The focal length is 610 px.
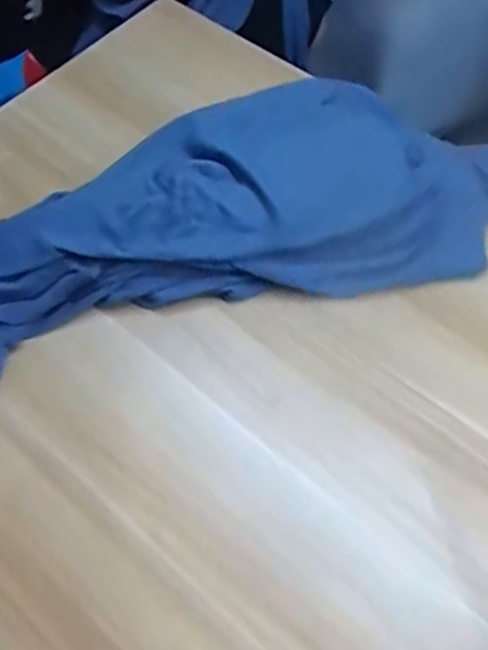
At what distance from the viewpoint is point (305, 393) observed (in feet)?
2.110

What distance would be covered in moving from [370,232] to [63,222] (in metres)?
0.329

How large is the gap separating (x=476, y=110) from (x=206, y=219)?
132.2 cm

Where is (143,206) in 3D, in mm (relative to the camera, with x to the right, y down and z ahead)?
(-105, -124, 630)

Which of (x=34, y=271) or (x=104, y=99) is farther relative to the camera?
(x=104, y=99)

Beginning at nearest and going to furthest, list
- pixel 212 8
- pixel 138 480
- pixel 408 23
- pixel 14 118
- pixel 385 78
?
pixel 138 480 → pixel 14 118 → pixel 212 8 → pixel 408 23 → pixel 385 78

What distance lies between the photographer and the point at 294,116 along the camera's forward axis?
72.3 cm

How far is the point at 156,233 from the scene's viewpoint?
0.622 m

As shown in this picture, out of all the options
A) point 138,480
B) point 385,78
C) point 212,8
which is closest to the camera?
point 138,480

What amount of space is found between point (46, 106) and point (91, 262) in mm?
338

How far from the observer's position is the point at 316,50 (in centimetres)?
117.6

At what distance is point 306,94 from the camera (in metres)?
0.747

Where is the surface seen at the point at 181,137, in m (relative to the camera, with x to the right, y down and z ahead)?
(-0.073, -0.217, 0.693)

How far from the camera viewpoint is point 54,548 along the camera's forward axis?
1.922 feet

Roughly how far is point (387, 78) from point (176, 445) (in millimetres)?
1129

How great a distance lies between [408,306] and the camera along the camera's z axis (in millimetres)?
669

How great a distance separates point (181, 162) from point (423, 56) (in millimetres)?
955

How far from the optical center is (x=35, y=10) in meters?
1.022

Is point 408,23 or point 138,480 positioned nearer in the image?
point 138,480

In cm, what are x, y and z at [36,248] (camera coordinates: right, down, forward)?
(-20.9, -7.7, 60.2)

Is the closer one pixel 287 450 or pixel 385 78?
pixel 287 450

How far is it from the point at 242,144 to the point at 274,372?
0.267m

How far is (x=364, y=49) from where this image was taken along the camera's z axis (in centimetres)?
129.7
